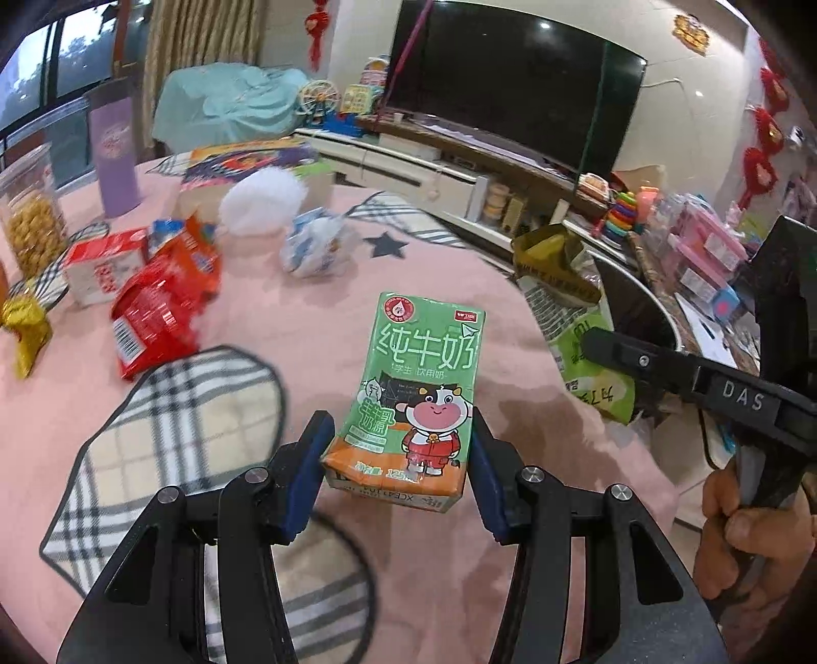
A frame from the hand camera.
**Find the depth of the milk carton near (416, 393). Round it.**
about 11 centimeters

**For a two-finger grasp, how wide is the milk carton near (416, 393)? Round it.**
about 4 centimeters

